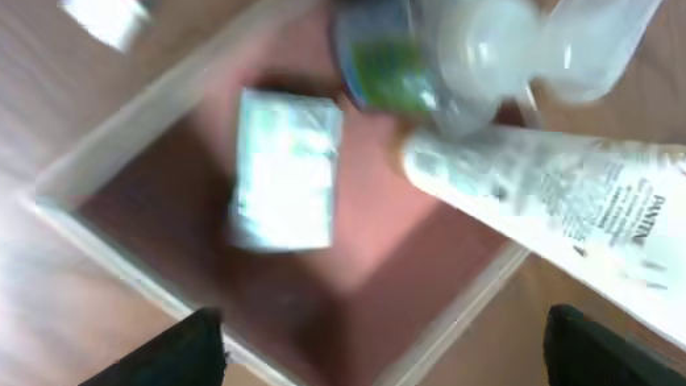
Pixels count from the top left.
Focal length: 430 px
Depth of the surface at (662, 287) from the viewer?
By my estimate, the surface at (662, 287) is 13.9 cm from the camera.
So how far away from us is the surface at (277, 150) in this picture?
From where the picture was taken, the surface at (277, 150) is about 24.2 cm away.
Straight-line distance, the surface at (662, 287) to the surface at (128, 88)?
As the crow flies, the surface at (662, 287) to the surface at (128, 88) is 25.1 cm.
Which one is more in the foreground, the surface at (128, 88) or the surface at (462, 215)?
In the comparison between the surface at (128, 88) and the surface at (462, 215), the closer to the camera is the surface at (128, 88).
Please tell me the depth of the surface at (316, 17) as seen from the camera.
The camera's distance to the surface at (316, 17) comes out to 25.4 cm.
